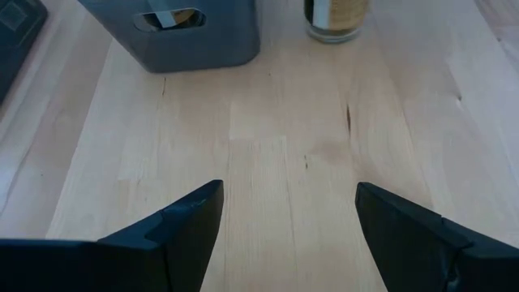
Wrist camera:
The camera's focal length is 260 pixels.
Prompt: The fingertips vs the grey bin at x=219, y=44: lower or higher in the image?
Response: lower

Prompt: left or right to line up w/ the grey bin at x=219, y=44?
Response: left

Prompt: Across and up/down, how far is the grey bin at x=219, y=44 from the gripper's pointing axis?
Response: 4.6 centimeters to the left and 6.3 centimeters up

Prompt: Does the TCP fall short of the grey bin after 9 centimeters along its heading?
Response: yes

